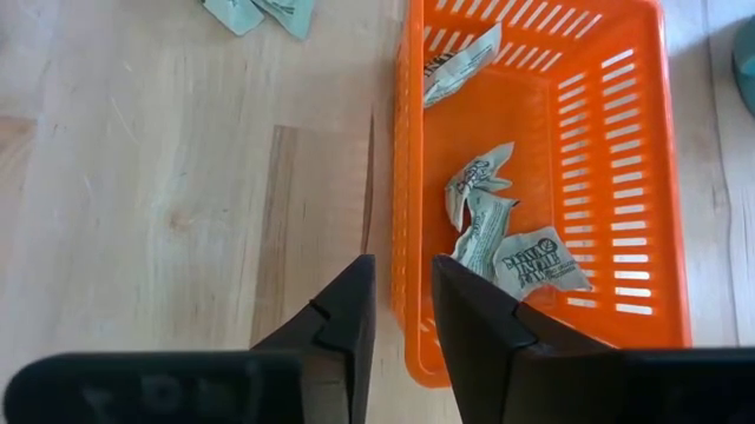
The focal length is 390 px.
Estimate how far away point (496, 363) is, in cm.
6.5
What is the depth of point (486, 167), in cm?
17.7
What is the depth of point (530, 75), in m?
0.201
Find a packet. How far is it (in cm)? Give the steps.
Position in the image: (533, 260)
Endpoints: (495, 269), (573, 257)
Size in pixels = sqrt((573 - 495)**2 + (269 - 257)**2) = 79 px
Actual size ~ 3.7 cm
Distance from the camera = focal length * actual size / size in pixels = 390 * 3.7 / 79 = 18.3 cm
